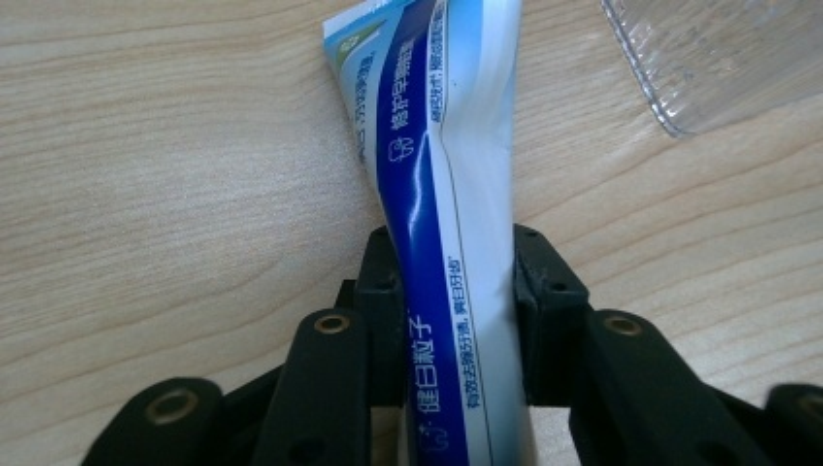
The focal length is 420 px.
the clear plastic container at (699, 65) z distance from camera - 4 inches.
